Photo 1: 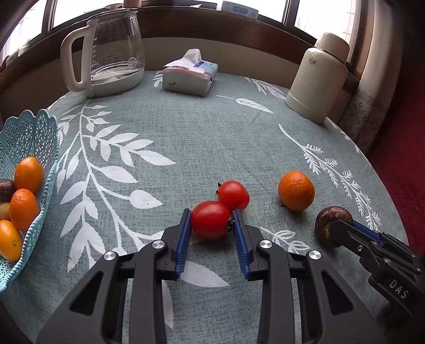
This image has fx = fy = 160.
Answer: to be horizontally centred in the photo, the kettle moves right.
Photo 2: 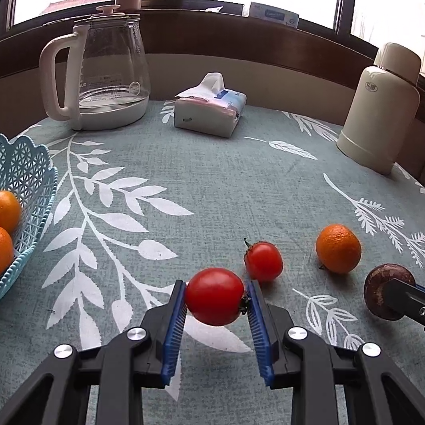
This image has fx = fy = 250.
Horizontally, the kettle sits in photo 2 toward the left.
